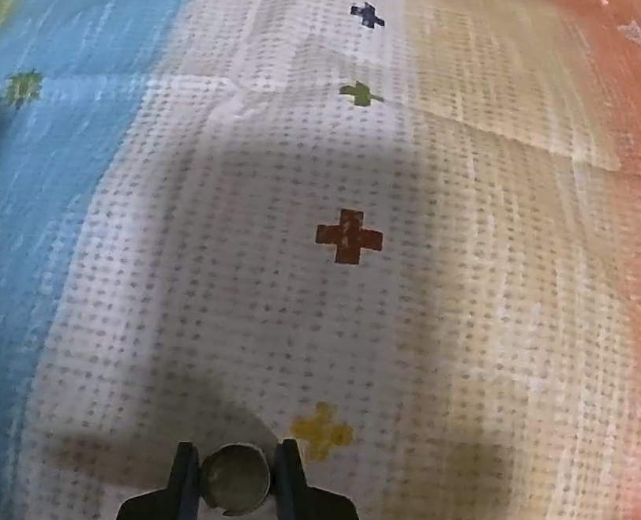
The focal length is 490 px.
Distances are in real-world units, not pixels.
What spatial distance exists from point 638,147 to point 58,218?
0.246 metres

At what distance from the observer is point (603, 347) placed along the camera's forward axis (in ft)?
0.471

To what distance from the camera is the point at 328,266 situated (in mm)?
145

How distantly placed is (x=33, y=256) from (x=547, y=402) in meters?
0.171

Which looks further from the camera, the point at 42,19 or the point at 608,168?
the point at 42,19

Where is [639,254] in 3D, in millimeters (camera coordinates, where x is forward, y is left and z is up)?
(163, -126, 8)

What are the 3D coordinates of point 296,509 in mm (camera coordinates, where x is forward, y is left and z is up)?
(86, 4, -48)

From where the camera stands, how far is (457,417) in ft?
0.422

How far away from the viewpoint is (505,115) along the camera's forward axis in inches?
7.23

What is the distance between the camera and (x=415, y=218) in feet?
0.510

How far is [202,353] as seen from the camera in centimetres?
13.1

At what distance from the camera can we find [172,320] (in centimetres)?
13.5

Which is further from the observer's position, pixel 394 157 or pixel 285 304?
pixel 394 157

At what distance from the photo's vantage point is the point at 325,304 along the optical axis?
5.51 inches

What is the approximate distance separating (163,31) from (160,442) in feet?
0.566

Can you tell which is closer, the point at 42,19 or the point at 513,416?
the point at 513,416

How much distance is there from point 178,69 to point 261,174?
0.216 feet

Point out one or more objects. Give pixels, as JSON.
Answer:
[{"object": "plain silver ring", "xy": [237, 476]}]
